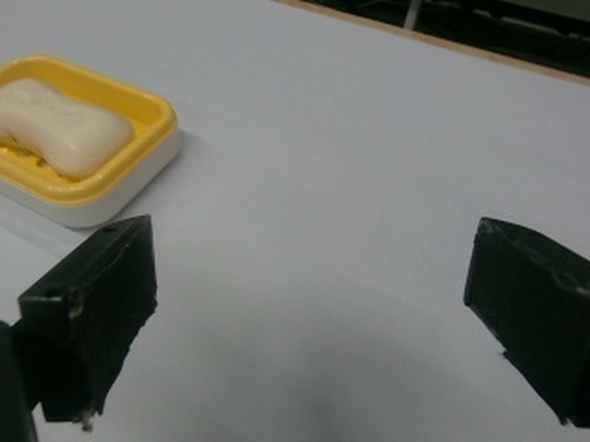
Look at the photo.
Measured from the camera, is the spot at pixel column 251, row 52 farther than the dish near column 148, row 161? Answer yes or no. Yes.
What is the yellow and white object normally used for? It is normally used to hold a bar of soap and let it drain.
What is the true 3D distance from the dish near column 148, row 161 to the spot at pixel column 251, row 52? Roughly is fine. 183 millimetres.
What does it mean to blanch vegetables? Boil briefly, then cool in ice water.
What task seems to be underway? A gripper with open jaws is over a white surface, perhaps about to handle something nearby.
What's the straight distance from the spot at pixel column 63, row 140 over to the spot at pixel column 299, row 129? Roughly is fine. 156 millimetres.
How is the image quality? Slightly blurry and grainy, with dim lighting.
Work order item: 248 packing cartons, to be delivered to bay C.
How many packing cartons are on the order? The order lists 248 packing cartons.
